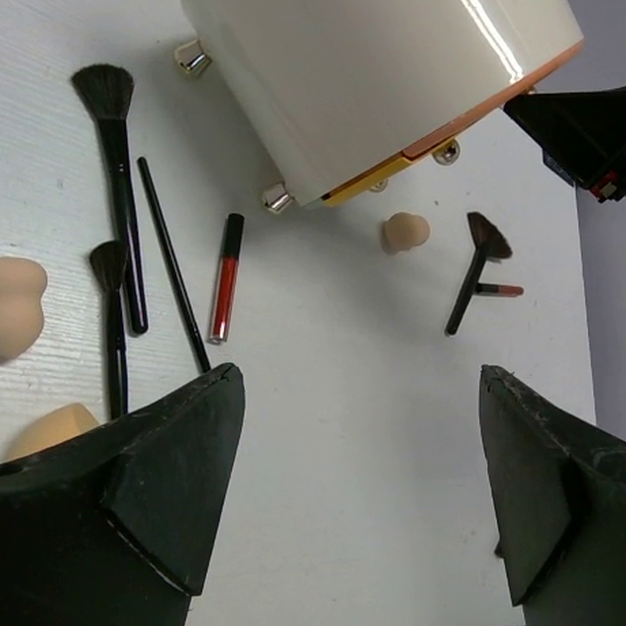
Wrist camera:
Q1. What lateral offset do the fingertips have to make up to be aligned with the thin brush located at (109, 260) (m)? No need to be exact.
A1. Left: 0.17 meters.

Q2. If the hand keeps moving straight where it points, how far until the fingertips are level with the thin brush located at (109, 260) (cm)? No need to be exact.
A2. 16 centimeters.

